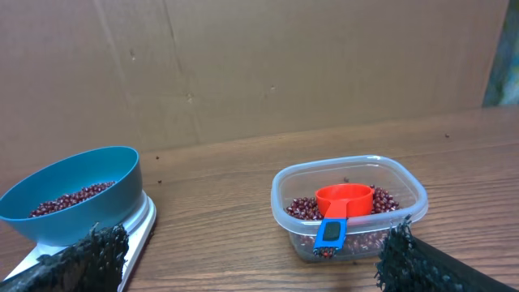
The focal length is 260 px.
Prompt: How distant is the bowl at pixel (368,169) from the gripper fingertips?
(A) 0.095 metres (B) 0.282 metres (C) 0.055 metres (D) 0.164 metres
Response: B

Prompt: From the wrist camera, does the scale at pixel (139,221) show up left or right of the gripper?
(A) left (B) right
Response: A

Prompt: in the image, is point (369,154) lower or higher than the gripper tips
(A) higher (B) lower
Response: A

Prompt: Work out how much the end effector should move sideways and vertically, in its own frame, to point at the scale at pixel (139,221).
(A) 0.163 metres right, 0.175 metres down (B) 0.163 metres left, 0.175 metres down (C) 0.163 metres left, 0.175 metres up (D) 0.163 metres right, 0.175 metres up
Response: B

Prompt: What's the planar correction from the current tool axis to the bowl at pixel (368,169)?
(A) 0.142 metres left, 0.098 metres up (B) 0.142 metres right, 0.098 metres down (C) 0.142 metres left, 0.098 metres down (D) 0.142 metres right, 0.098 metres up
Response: B

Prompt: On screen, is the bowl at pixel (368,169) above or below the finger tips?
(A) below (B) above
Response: B

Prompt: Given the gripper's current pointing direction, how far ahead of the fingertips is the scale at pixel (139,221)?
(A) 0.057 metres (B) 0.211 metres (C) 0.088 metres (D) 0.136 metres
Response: B

